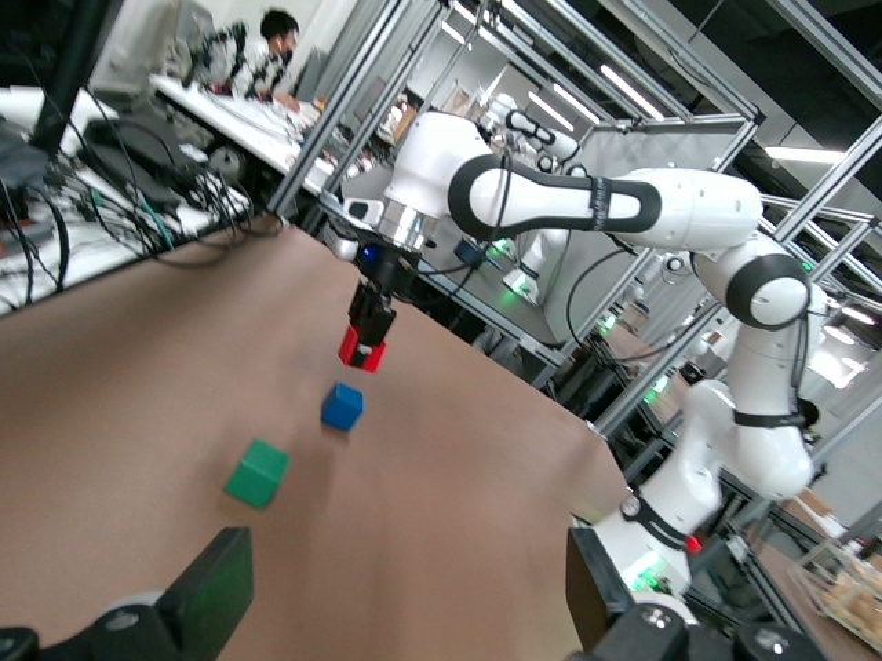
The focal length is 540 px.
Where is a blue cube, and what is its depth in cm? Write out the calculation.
Position in the image: (345, 402)
Edge pixels: (333, 425), (352, 388)
Apparent size = √((352 - 333)² + (425 - 388)²) = 42 px
True size ≈ 6.4 cm
Distance from the camera = focal length × true size / apparent size = 540 × 6.4 / 42 = 82.3 cm
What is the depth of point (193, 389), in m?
0.714
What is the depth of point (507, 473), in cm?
107.7
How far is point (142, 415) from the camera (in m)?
0.623
